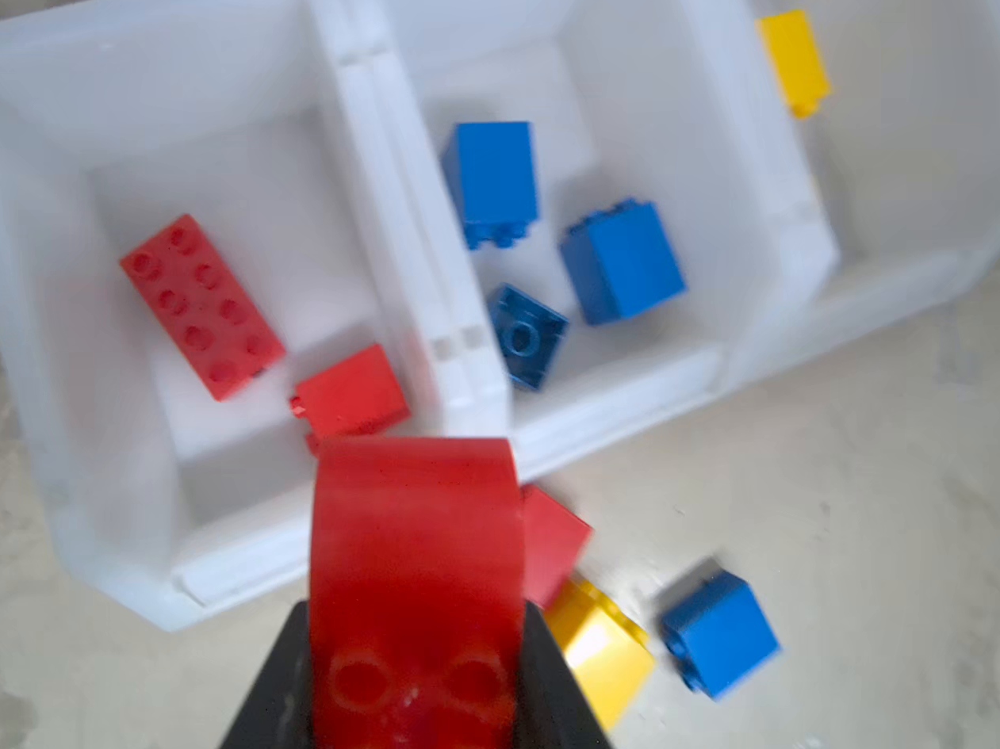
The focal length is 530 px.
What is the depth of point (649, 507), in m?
0.247
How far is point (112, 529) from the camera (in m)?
0.152
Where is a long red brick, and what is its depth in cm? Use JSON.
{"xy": [198, 307], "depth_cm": 20.5}
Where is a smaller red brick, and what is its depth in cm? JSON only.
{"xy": [351, 394], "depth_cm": 21.3}
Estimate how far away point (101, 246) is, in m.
0.210
